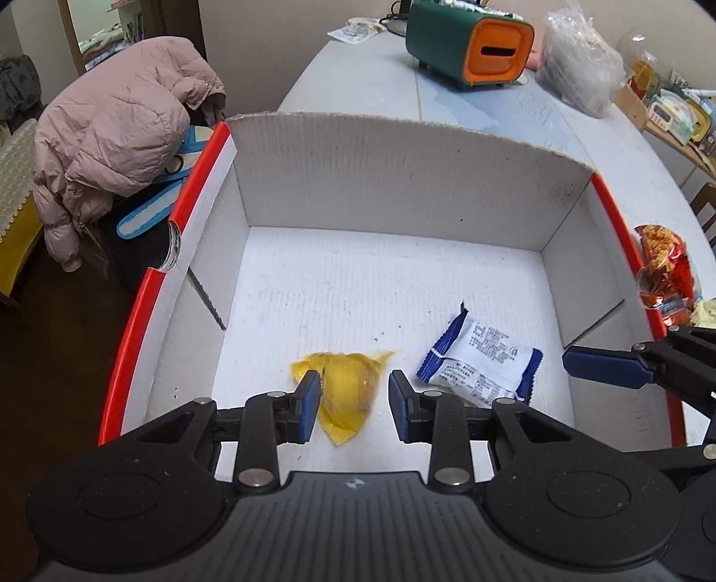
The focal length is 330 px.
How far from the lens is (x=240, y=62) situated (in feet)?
2.817

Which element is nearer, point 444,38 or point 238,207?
point 238,207

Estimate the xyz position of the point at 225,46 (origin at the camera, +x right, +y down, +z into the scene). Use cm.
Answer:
(-41.8, -81.8, 80.1)

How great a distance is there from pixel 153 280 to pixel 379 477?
12.3 cm

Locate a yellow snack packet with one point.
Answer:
[347, 394]

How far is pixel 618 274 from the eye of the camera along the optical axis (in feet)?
0.572

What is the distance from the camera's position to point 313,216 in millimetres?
267

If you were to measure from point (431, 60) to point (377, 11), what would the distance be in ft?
1.624

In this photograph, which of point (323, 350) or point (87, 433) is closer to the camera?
point (323, 350)

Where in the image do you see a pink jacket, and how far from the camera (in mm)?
[117, 134], 518 mm

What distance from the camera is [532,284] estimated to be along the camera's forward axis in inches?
10.50

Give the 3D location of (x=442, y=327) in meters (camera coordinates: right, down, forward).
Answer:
(0.066, 0.022, 0.242)

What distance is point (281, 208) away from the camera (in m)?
0.259

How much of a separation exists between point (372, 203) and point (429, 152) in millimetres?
63

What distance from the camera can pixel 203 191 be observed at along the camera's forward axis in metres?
0.167

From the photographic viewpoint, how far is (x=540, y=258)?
0.282m

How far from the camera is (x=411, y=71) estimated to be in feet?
1.561

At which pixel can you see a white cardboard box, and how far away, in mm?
[402,178], 231 mm

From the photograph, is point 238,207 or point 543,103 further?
point 543,103

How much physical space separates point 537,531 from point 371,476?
0.034 m
